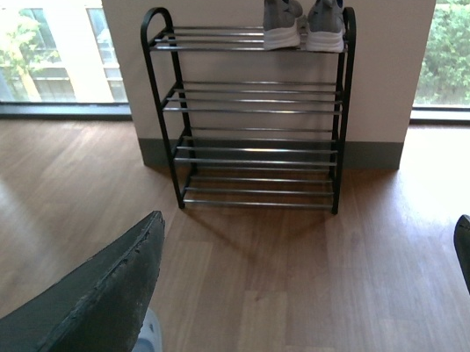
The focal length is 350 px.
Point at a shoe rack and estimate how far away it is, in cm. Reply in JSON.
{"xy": [244, 176], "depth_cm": 117.9}
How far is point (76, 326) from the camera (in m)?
0.063
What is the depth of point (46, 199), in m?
1.092
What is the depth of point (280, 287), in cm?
83.4
